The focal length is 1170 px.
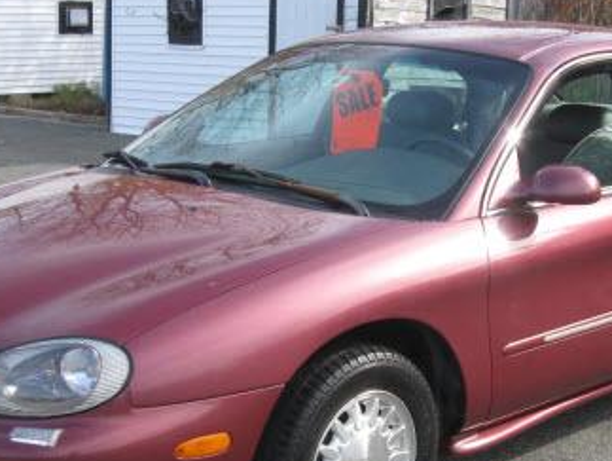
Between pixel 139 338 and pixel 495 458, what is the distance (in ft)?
6.09

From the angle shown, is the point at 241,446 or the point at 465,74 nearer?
the point at 241,446

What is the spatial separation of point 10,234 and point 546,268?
5.63 feet

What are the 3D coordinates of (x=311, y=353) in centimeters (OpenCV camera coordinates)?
(2, 33, 318)

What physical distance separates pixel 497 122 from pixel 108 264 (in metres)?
1.44

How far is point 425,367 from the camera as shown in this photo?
12.0 feet

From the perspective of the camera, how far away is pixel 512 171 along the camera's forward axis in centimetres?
389

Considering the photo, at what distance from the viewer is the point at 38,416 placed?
9.50ft

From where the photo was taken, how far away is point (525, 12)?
1354 centimetres

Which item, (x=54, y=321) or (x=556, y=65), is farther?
(x=556, y=65)

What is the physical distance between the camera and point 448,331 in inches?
140

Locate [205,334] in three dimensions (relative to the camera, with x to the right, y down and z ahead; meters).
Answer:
(-0.26, 0.27, 3.02)

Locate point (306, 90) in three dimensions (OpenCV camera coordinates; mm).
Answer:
(1, -529, 4464)

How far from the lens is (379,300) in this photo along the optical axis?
3344mm

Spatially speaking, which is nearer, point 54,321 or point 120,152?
point 54,321

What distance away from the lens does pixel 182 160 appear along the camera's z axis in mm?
4352

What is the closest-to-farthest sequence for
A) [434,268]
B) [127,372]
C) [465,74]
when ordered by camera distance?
[127,372]
[434,268]
[465,74]

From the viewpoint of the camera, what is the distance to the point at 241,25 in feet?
47.2

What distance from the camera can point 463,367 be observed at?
3.61 meters

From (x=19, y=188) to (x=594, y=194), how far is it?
6.70 feet

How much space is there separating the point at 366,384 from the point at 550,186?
3.00ft

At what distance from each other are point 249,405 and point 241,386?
0.20 ft

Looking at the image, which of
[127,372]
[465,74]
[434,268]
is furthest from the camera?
[465,74]
